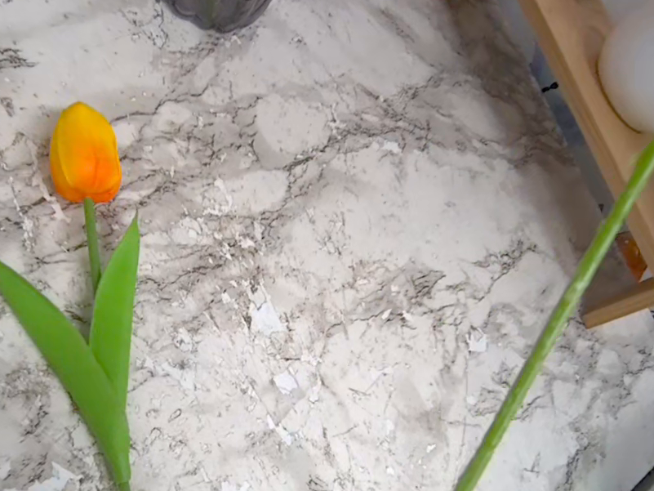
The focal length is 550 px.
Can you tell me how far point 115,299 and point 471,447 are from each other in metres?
0.261

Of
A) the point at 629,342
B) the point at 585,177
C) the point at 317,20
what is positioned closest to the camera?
the point at 317,20

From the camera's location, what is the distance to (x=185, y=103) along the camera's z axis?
35.3 centimetres

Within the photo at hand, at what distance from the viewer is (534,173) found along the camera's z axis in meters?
0.604

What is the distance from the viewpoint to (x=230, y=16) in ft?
1.255

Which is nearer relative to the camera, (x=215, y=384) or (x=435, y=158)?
(x=215, y=384)

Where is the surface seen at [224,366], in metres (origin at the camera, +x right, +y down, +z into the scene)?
(-0.056, 0.061, 0.287)

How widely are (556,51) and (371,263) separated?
0.834 feet

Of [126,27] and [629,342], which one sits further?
[629,342]

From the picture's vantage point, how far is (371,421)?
336 mm

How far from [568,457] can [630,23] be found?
0.332 m

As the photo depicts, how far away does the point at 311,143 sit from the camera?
0.415 meters

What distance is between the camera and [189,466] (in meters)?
0.248

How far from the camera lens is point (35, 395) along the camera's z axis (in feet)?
0.713

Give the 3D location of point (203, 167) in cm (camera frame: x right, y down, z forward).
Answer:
(-7.7, -4.3, 34.0)

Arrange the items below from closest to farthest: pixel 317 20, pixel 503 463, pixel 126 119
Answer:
pixel 126 119 → pixel 503 463 → pixel 317 20

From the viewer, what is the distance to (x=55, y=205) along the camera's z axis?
0.265 meters

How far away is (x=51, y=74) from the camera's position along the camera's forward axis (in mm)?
299

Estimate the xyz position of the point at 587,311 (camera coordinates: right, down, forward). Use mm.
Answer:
(227, 62, 549)

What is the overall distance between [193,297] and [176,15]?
0.624ft

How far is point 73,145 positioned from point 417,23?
1.365 ft

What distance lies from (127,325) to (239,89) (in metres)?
0.199

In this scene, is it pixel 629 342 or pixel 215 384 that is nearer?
pixel 215 384
